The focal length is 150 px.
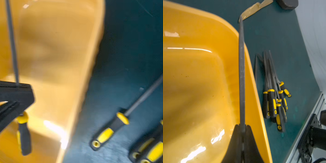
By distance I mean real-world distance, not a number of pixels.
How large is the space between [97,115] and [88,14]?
0.131 metres

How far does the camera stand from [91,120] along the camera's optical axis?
0.226m

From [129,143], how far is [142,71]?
88mm

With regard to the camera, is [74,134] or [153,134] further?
[74,134]

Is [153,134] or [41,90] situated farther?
[41,90]

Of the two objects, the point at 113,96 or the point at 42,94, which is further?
the point at 42,94

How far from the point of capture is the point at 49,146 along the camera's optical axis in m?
0.240

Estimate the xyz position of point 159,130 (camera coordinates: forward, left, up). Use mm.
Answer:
(204, -91, -55)

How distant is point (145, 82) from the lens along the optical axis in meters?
0.213

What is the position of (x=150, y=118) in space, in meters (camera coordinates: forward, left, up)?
(0.210, -0.082, -0.044)

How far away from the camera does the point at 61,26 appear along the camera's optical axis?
237mm

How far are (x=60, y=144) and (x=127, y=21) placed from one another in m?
0.186

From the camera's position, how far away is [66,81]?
23.4 centimetres

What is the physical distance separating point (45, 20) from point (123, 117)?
0.577 ft

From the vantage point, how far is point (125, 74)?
8.59 inches

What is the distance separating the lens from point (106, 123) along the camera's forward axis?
0.728ft

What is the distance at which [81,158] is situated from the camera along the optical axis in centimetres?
22.8

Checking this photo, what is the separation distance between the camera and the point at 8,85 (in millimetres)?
141

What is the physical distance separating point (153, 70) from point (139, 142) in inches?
3.38

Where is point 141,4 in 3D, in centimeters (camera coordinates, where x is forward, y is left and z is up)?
(21.7, -7.0, 8.7)

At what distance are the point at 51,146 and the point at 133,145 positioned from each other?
118mm
